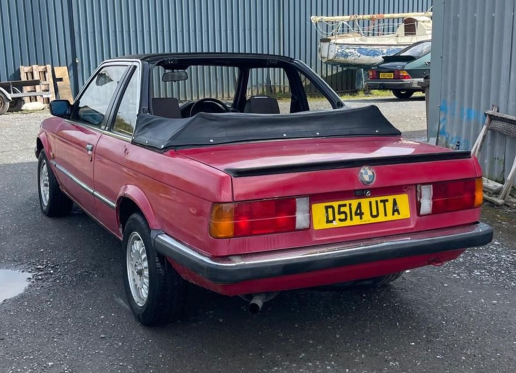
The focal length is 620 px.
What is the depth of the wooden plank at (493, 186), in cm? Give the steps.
Edges: (482, 178), (502, 186)
Physical span: about 22.8 cm
Span in pixels = sqrt((502 - 482)^2 + (186 - 178)^2) = 22 px
Distance from the camera = focal length * physical span / span in pixels = 620 * 22.8 / 22 = 642.5 cm
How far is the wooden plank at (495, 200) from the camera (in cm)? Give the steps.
Edges: (483, 195), (504, 204)
Physical span: about 22.3 cm
Span in pixels = sqrt((504 - 483)^2 + (204 - 195)^2) = 23 px
Distance from the camera = focal length * physical span / span in pixels = 620 * 22.3 / 23 = 601.1 cm
